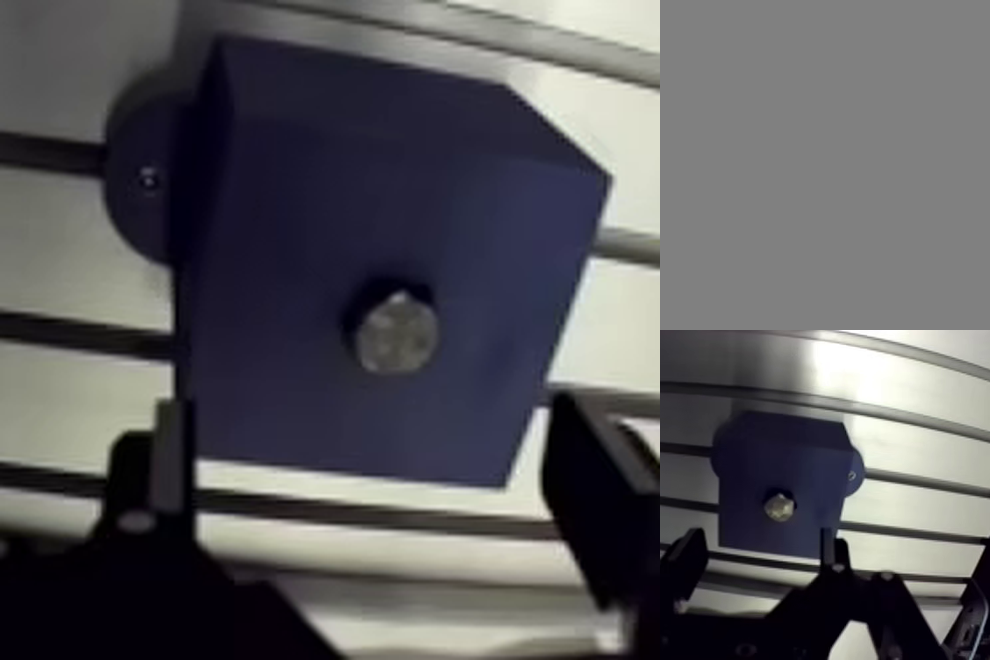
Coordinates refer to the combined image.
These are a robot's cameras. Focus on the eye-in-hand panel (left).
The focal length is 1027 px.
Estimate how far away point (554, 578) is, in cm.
32.6
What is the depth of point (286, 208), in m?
0.19
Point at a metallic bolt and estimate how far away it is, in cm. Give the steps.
Pixel: (386, 329)
Edges: (355, 332), (438, 332)
Apparent size = 438 - 355 = 83 px
Actual size ~ 1.7 cm
Depth = focal length * actual size / apparent size = 1027 * 1.7 / 83 = 21.0 cm
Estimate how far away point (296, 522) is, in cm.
31.1
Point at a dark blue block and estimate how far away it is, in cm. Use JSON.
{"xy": [273, 214], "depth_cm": 18.8}
